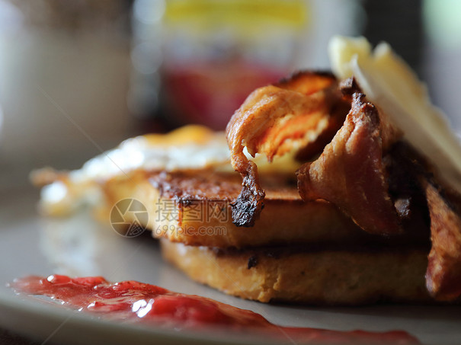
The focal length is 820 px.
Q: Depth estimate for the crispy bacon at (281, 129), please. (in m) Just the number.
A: 0.25
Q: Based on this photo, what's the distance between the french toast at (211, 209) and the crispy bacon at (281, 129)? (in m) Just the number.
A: 0.03
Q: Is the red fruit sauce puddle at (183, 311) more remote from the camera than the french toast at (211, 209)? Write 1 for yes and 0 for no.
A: 0
